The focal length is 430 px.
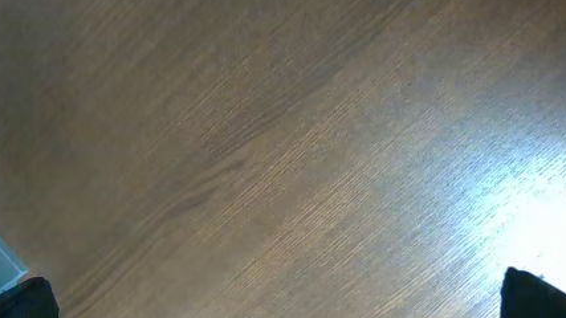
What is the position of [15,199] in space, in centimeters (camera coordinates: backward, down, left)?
(-40.4, 3.9, 26.0)

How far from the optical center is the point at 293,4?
0.38 metres

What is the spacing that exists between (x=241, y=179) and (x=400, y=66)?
174 millimetres

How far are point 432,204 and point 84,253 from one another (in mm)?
328

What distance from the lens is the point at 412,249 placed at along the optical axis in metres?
0.40

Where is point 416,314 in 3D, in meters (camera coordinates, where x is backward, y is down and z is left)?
(-0.399, 0.140, -0.120)

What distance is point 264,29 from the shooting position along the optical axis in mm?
383

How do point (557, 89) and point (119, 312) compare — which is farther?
point (119, 312)

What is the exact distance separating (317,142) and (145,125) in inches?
6.30

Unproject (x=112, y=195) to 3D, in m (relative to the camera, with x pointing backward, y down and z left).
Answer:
(-0.400, 0.034, 0.162)

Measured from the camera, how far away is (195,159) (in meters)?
0.40

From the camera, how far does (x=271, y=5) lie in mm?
381

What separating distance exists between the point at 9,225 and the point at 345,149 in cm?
33.1

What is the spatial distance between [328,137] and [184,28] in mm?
164

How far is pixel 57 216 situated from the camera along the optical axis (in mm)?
403

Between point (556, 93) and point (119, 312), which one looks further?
point (119, 312)

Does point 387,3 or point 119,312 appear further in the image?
point 119,312

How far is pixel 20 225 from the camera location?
405 millimetres

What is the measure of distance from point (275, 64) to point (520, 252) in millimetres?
274

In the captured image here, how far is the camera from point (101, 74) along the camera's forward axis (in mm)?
391

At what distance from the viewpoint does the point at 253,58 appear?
15.18 inches
